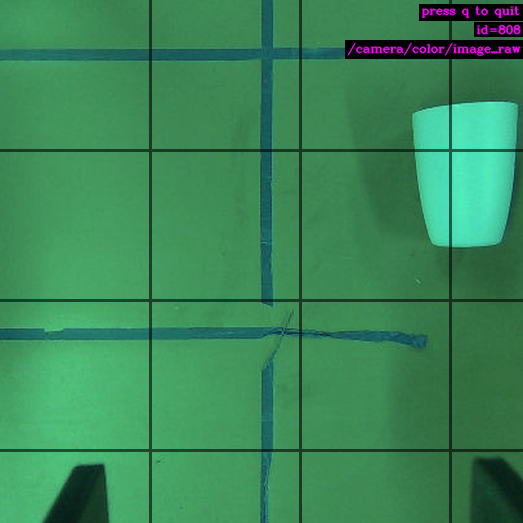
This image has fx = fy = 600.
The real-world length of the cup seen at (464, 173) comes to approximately 11 centimeters.
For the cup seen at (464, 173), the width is 7 centimeters.
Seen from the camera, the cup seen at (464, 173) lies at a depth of 45 centimeters.
